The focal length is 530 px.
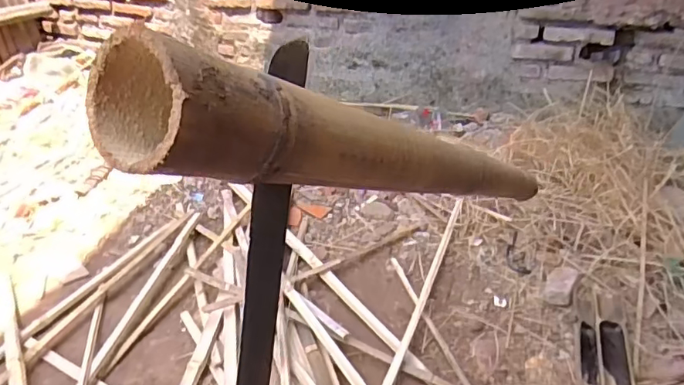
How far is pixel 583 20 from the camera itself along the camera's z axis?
1894 millimetres

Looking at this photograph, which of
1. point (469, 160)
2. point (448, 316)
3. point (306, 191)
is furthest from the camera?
point (306, 191)

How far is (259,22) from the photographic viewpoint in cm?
230.7

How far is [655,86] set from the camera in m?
1.87

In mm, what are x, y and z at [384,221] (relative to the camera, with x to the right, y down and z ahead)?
(121, 83, 1536)

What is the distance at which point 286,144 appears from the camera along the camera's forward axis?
0.24 meters

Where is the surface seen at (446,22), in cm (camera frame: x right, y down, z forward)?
(38.9, -63.3, 198.5)

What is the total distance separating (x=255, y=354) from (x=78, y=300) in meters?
1.15

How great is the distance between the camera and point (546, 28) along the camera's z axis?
1949 mm

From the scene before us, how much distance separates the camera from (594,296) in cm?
121.9

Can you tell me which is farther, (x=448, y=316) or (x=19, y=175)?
(x=19, y=175)

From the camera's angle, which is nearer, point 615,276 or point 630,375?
point 630,375

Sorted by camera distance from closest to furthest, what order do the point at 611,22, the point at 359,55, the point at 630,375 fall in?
1. the point at 630,375
2. the point at 611,22
3. the point at 359,55

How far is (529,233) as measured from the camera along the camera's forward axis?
1419 millimetres

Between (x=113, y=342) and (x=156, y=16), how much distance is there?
5.816 ft

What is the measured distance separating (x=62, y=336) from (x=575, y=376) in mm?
1068

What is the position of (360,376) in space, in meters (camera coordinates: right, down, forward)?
(0.035, 0.358, 1.040)

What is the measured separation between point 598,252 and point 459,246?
34.4 cm

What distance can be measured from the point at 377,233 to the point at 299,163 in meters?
1.25

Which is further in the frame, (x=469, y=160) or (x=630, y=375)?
(x=630, y=375)

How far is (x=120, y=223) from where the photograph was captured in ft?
5.05

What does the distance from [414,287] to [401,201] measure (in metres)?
0.38

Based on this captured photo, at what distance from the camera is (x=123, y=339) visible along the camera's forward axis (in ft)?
3.82
